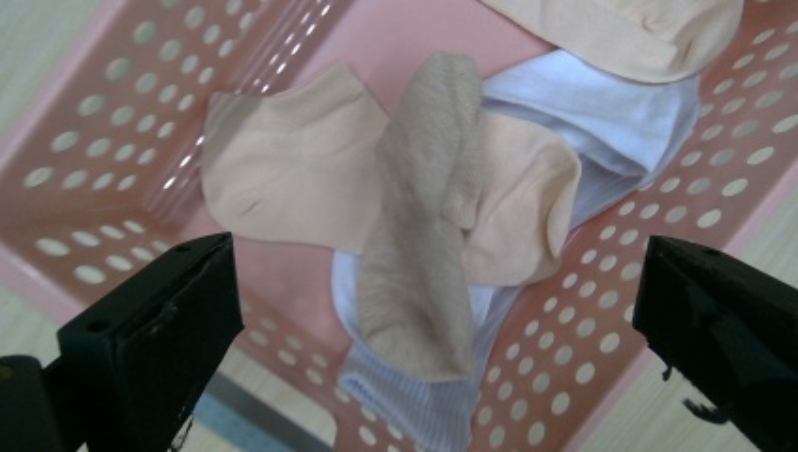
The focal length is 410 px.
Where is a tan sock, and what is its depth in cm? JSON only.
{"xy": [424, 245], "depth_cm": 16.3}
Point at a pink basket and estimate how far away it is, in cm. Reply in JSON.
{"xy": [686, 200], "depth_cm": 17.2}
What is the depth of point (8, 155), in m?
0.12
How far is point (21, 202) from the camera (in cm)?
13.6
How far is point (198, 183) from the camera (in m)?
0.20
